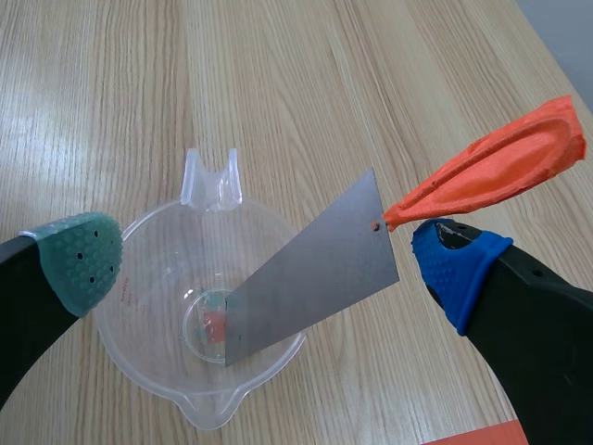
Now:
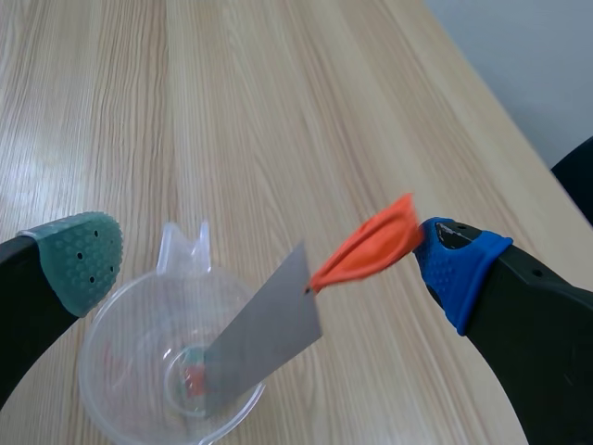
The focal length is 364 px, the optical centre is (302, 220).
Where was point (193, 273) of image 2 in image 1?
[220, 204]
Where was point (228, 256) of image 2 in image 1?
[249, 196]
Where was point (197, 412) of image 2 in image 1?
[219, 359]
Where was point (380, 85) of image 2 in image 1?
[415, 19]
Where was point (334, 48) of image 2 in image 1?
out of view
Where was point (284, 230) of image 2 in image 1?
[311, 171]
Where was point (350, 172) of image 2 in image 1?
[382, 113]
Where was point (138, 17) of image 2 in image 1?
out of view
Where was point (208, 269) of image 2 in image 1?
[239, 200]
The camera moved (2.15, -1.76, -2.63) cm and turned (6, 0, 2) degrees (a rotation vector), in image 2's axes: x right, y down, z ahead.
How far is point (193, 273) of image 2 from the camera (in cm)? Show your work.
Match in image 1: (220, 204)
Lens distortion: small
Without the rotation = (220, 204) rotated by (-6, 0, -2) degrees = (220, 245)
Disparity in y = 245 − 273 = -28 px
Pixels from centre = 245 − 220 = 25 px
Depth = (focal length × move down − pixels from centre × move ahead) / disparity = (364 × (-1.76) − 25 × (-2.63)) / (-28) = (-640.64 − (-65.75)) / (-28) = -574.89 / (-28) = 20.5 cm
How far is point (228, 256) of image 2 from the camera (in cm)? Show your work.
Match in image 1: (249, 196)
Lens distortion: small
Without the rotation = (249, 196) rotated by (-6, 0, -2) degrees = (249, 236)
Disparity in x = 249 − 228 = 21 px
Pixels from centre = 249 − 302 = -53 px
Depth = (focal length × move right − pixels from centre × move ahead) / disparity = (364 × 2.15 − (-53) × (-2.63)) / 21 = (782.6 − 139.39) / 21 = 643.21 / 21 = 30.6 cm
